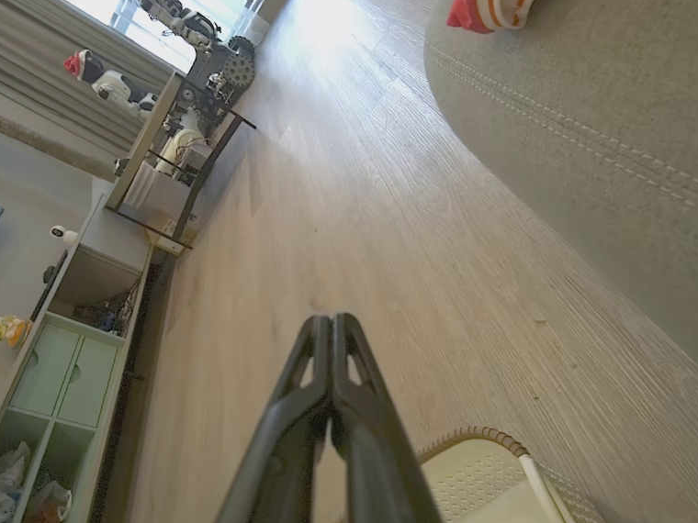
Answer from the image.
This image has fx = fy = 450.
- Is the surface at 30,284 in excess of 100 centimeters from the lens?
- Yep
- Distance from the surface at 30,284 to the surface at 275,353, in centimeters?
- Around 187.0 centimeters.
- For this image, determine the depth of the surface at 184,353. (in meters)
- 1.734 meters.
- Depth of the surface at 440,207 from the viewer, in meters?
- About 0.857 meters.
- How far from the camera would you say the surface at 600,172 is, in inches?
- That's 10.9 inches.
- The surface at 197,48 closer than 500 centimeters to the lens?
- Yep
